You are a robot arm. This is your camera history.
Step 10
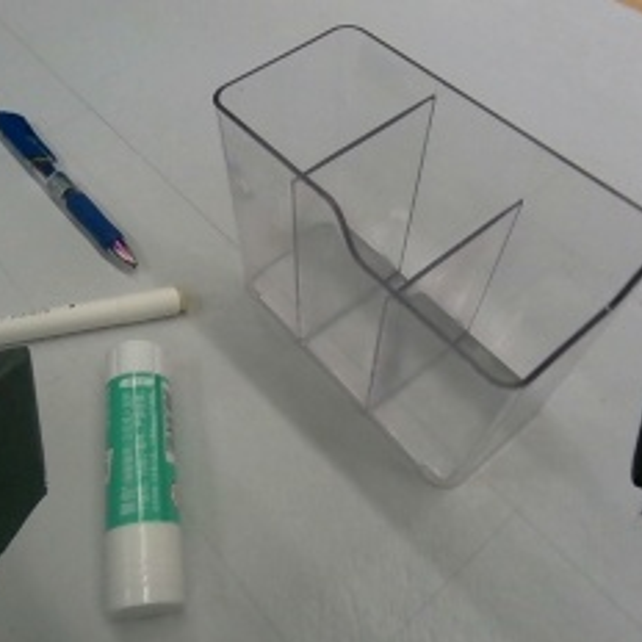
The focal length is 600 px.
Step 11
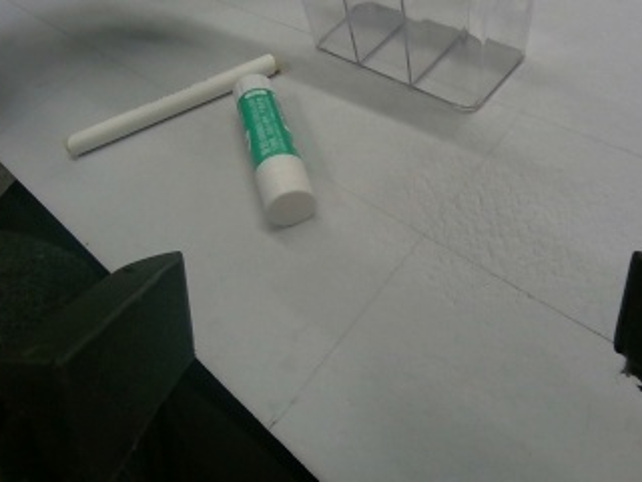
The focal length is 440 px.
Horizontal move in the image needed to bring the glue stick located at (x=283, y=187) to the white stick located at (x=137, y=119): left.
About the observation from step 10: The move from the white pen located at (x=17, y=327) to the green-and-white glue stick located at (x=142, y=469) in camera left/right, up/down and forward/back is 6.5 centimetres right, 4.9 centimetres down and 5.0 centimetres back.
